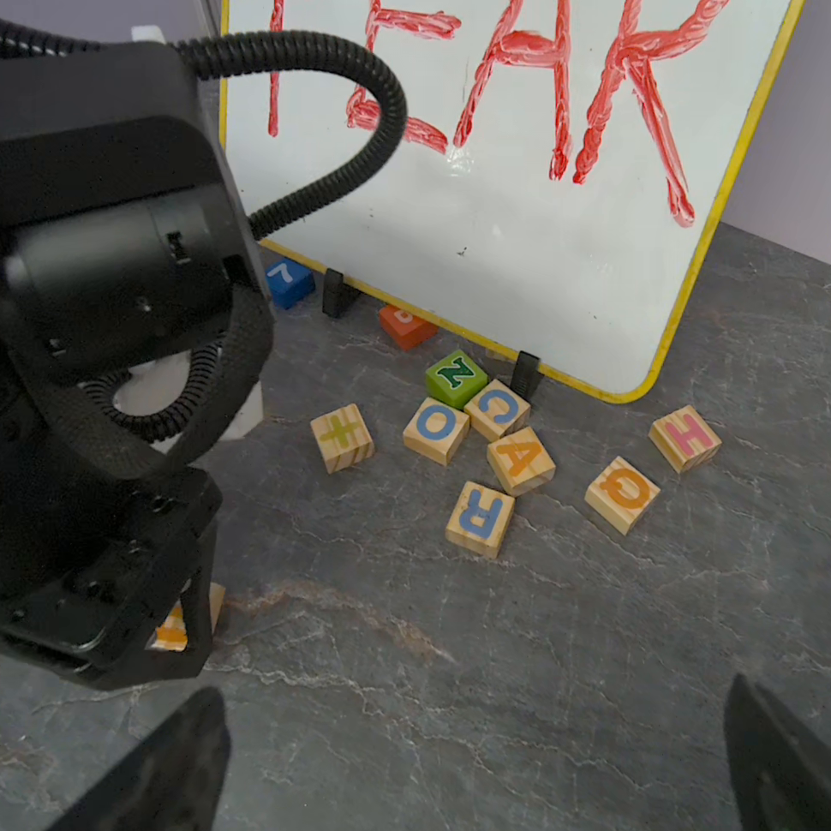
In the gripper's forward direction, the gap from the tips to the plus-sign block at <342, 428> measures twenty-four centimetres.
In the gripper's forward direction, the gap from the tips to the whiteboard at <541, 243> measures twenty-eight centimetres.
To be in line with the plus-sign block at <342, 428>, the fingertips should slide eight centimetres left.
